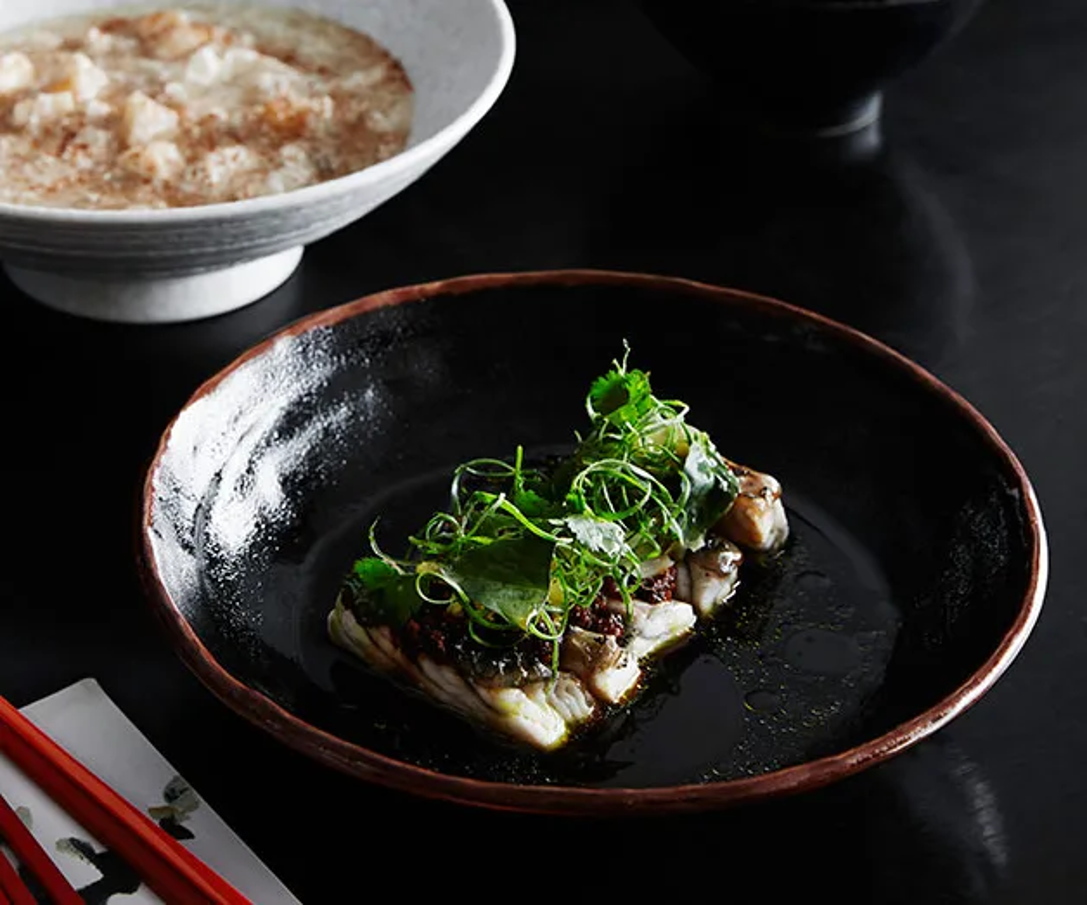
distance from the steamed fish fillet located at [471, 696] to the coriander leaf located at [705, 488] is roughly 10 centimetres
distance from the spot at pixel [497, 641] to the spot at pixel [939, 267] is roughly 31 centimetres
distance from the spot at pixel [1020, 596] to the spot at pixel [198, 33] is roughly 38 centimetres
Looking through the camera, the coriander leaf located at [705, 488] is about 71 centimetres away.
